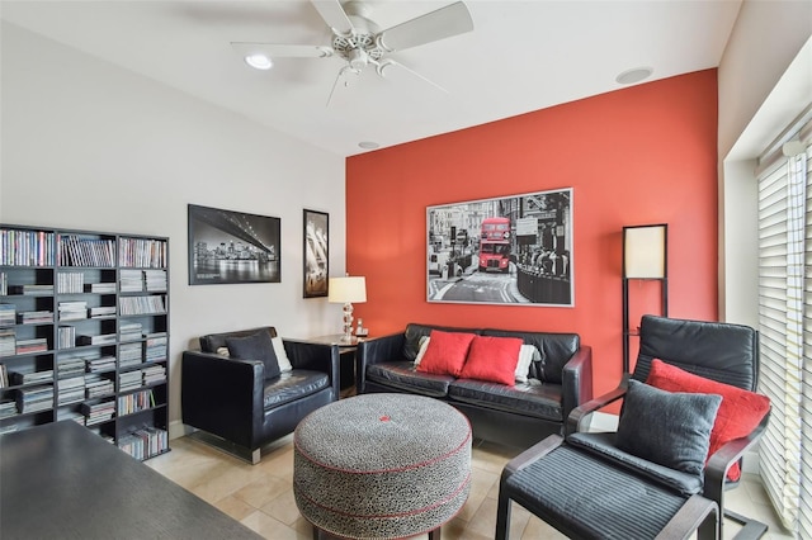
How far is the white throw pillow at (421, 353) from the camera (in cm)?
360.1
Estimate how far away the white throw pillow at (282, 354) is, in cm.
346.9
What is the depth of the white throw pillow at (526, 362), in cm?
314.6
